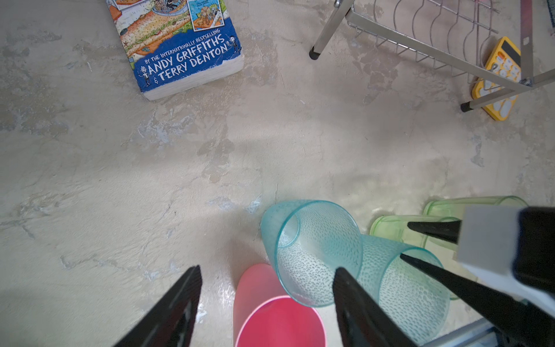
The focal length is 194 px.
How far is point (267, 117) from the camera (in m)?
0.278
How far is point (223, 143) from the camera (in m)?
0.262
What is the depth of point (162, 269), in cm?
23.4
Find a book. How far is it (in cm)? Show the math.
Location: (180, 48)
Opposite edges: (125, 52), (229, 16)
Span in pixels = √((229 - 125)² + (52 - 16)²) = 110 px
Physical span ≈ 12.9 cm
Distance from the camera = focal length · physical span / span in pixels = 194 · 12.9 / 110 = 22.8 cm
